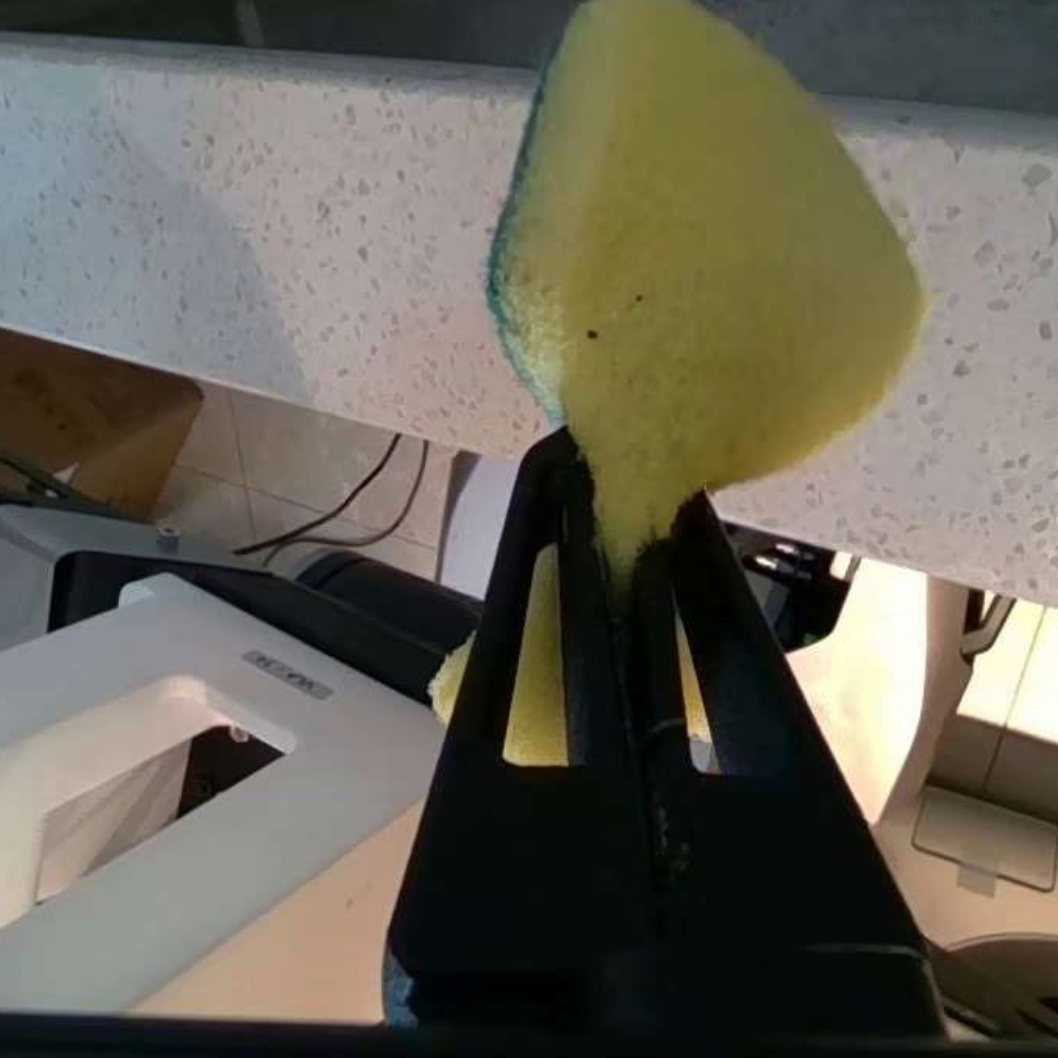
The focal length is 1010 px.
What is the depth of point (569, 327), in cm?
12.4
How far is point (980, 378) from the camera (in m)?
0.210
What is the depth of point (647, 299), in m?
0.125
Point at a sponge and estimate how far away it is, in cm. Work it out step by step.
Location: (700, 238)
Endpoints: (531, 111), (797, 463)
Size in the image = √((797 − 531)² + (463 − 111)²) = 441 px
Actual size ≈ 5.7 cm
Depth = focal length × actual size ÷ size in the image = 1010 × 5.7 ÷ 441 = 13.1 cm
